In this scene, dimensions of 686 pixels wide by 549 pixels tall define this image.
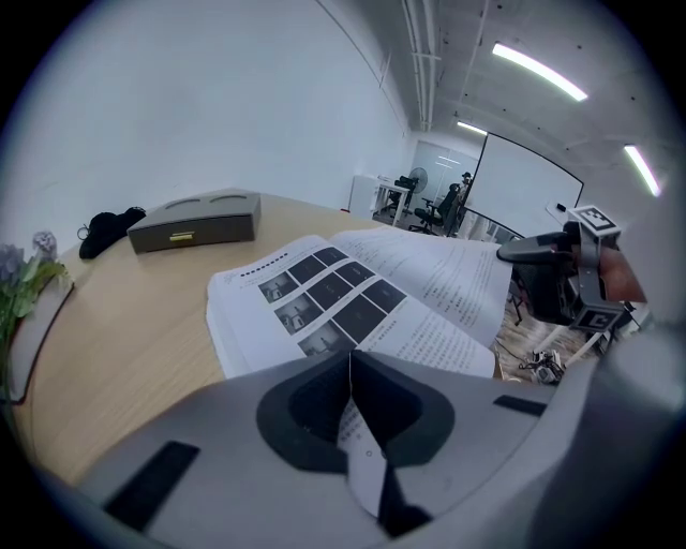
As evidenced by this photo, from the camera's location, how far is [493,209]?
132.5 centimetres

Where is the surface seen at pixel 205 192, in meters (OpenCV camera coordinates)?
(-0.648, -0.368, 0.549)

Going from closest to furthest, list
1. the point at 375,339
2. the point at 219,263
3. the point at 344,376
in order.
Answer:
the point at 344,376 → the point at 375,339 → the point at 219,263

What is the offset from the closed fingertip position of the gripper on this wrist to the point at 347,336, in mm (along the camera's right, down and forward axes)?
(-8, -3, 14)

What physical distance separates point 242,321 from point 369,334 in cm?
10.7

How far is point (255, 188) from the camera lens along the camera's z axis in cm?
79.6

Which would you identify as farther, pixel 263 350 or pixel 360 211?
pixel 360 211

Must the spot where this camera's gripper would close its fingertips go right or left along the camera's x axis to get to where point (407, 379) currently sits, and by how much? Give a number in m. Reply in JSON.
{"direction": "right", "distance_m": 0.020}

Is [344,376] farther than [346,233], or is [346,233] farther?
[346,233]

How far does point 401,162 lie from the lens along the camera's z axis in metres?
3.766

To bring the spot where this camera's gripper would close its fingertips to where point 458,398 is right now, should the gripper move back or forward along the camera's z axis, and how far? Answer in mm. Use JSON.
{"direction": "back", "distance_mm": 65}

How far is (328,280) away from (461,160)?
18.388ft

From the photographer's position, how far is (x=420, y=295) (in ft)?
0.580

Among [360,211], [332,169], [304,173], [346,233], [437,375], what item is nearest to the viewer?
[437,375]

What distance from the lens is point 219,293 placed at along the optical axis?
0.464 feet

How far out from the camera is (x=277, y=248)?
24.3cm

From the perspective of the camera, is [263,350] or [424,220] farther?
[424,220]

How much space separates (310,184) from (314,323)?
4.514 feet

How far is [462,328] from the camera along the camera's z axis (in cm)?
14.4

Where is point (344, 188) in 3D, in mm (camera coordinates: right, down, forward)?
(-34, -1015, 1799)

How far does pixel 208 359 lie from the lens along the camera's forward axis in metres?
0.093

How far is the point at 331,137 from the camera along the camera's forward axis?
118.5cm

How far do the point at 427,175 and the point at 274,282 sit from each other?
5262 mm

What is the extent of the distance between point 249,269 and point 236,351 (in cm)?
10.3

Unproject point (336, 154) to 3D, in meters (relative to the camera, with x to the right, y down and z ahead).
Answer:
(-0.111, -1.143, 1.357)

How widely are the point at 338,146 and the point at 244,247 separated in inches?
63.61

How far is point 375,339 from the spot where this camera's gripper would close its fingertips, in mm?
20
